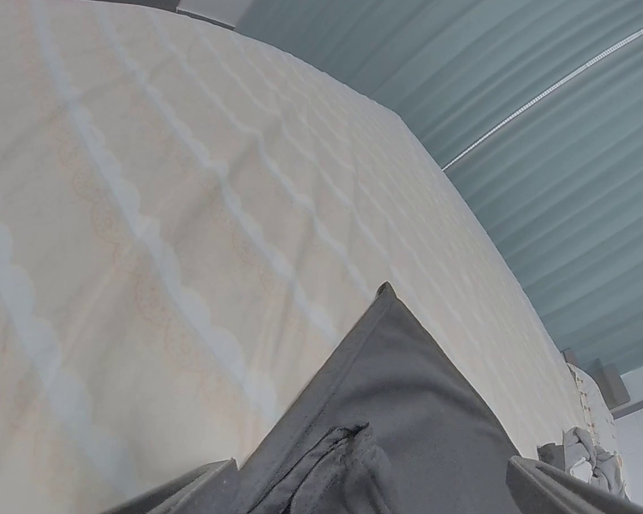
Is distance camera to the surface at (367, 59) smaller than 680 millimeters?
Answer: No.
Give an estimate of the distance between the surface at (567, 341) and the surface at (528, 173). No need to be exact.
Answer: Roughly 1025 millimeters.
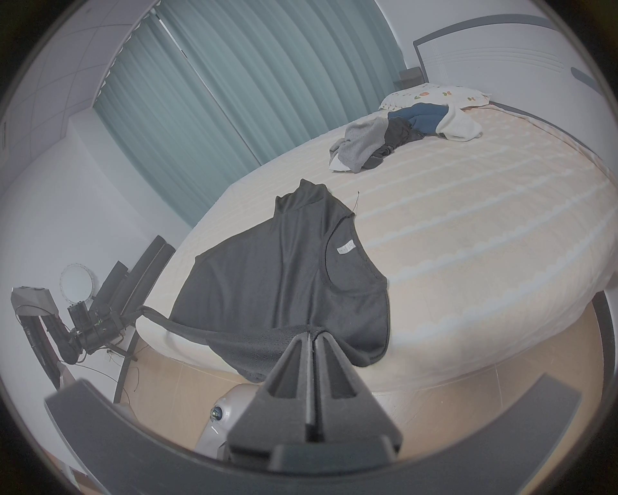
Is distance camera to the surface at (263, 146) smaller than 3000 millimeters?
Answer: Yes.
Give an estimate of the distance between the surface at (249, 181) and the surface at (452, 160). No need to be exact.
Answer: Roughly 1169 millimeters.
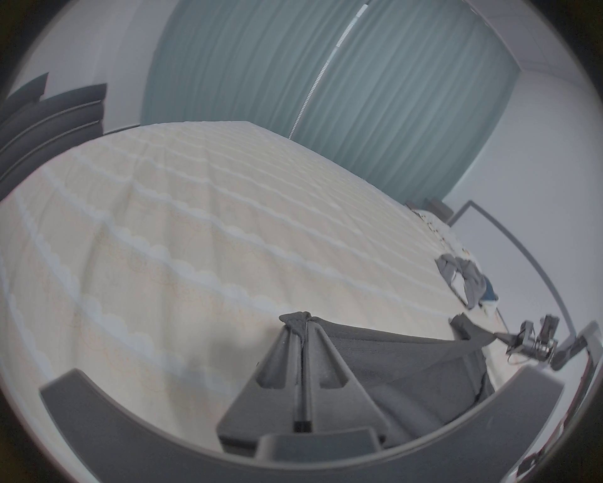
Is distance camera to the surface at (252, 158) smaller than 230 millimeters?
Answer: No.
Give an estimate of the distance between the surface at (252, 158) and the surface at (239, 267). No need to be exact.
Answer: Roughly 371 millimeters.
